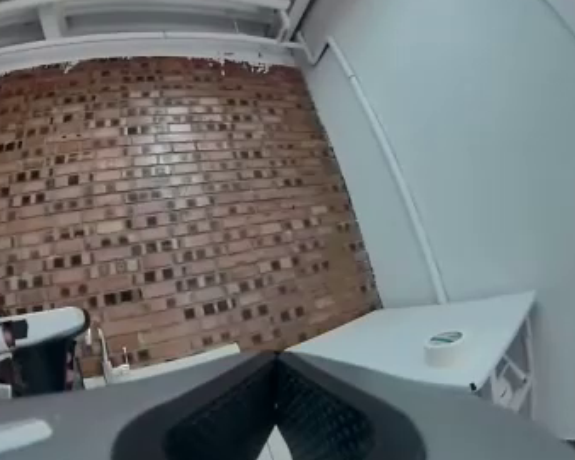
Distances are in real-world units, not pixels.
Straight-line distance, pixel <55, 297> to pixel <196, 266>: 61 centimeters.
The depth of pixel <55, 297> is 80 centimeters.
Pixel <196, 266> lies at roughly 107 centimeters from the camera.
